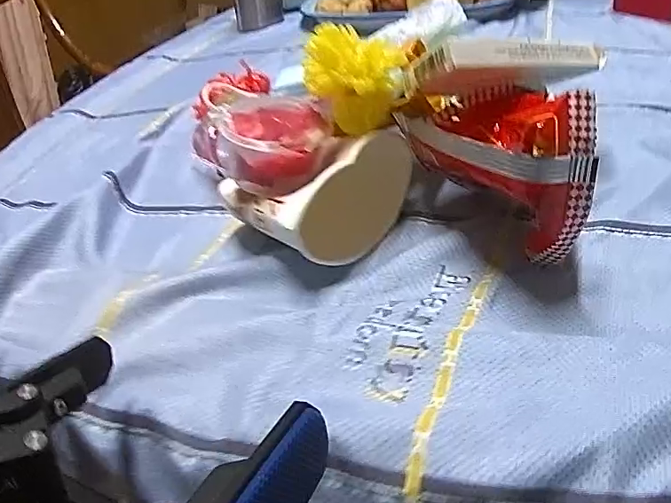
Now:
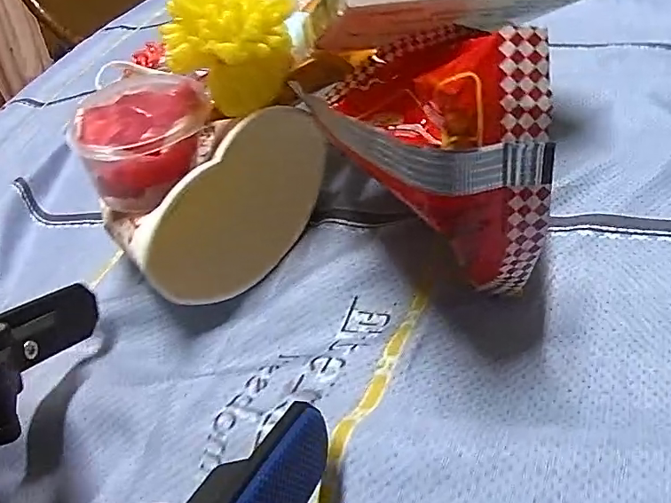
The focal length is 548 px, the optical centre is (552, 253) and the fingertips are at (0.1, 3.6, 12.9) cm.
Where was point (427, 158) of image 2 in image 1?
[527, 162]
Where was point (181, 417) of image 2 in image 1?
[325, 332]
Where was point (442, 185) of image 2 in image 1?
[534, 179]
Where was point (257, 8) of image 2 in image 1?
[383, 57]
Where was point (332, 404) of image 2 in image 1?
[441, 324]
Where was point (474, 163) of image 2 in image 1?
[553, 166]
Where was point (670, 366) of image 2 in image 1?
[661, 309]
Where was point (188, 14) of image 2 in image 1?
[330, 55]
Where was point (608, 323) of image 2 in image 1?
[620, 284]
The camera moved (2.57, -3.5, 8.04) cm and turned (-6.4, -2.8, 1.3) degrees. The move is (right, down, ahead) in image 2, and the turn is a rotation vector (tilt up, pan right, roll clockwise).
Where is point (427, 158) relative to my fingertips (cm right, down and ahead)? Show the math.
Match in image 1: (527, 162)
Lens distortion: small
Corrected for the turn = (527, 162) rotated by (6.4, 2.8, -1.3) degrees = (551, 98)
Shift in x = 551 − 427 = 124 px
Pixels from centre = 551 − 552 = -1 px
Depth = (focal length × move right − pixels from centre × move ahead) ÷ shift = (548 × 2.57 − (-1) × 8.04) ÷ 124 = (1408.36 − (-8.04)) ÷ 124 = 1416.4 ÷ 124 = 11.4 cm
Right of the camera = (x − centre x) × depth ÷ focal length = (427 − 552) × 11.4 ÷ 548 = -2.6 cm
Down from the camera = (y − centre y) × depth ÷ focal length = (158 − 253) × 11.4 ÷ 548 = -2.0 cm
From the fingertips = (right, down, depth) − fingertips = (-2.6, -2.0, 11.4) − (0.1, 3.6, 12.9) = (-2.7, -5.6, -1.5) cm
Is that point where the fingertips would close? no
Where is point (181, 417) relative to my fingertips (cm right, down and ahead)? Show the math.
Match in image 1: (325, 332)
Lens distortion: too large to triangulate
Depth ≈ 12.1 cm
Right of the camera ≈ -10.3 cm
Down from the camera ≈ 4.5 cm
From the fingertips = (right, down, depth) − fingertips = (-10.3, 4.5, 12.1) − (0.1, 3.6, 12.9) = (-10.4, 0.9, -0.8) cm
Is that point where the fingertips would close? no
